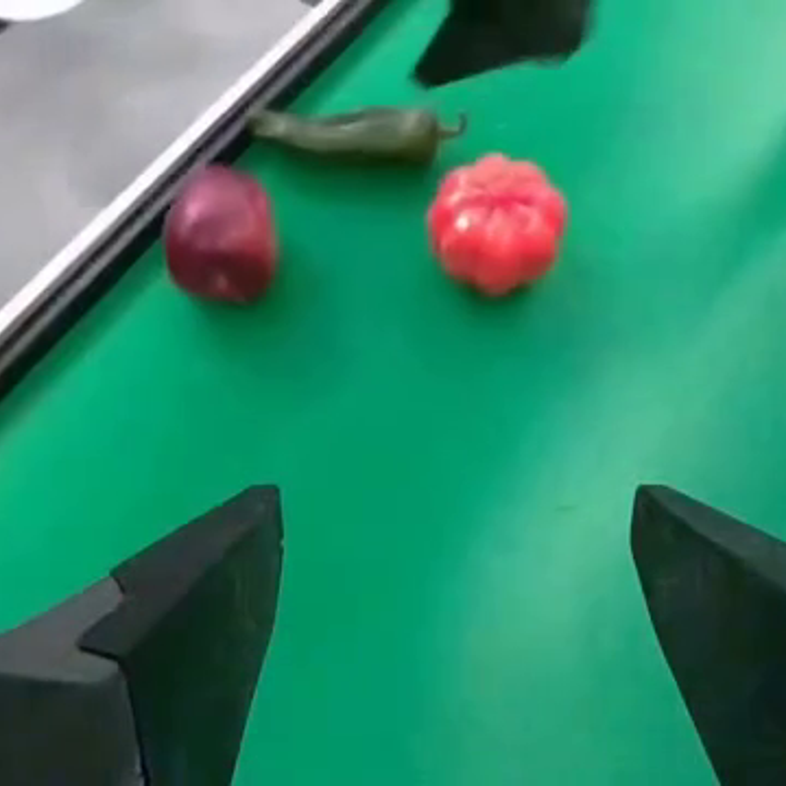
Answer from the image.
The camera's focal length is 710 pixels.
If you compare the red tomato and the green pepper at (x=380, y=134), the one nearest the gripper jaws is the red tomato.
